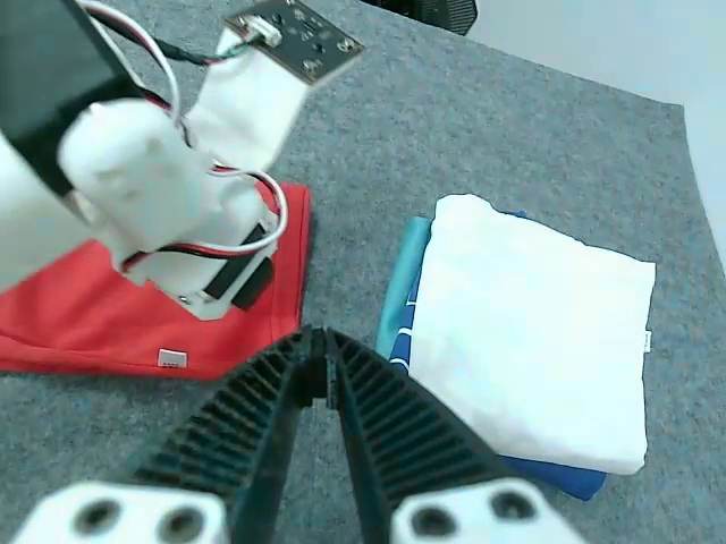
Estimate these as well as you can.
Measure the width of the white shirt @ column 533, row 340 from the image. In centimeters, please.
about 14.7 centimeters
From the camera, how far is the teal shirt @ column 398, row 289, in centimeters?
about 37.0 centimeters
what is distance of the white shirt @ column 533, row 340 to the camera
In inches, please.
about 13.5 inches
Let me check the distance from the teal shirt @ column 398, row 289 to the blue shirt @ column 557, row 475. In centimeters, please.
about 15.4 centimeters
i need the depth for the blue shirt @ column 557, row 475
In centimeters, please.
about 31.7 centimeters
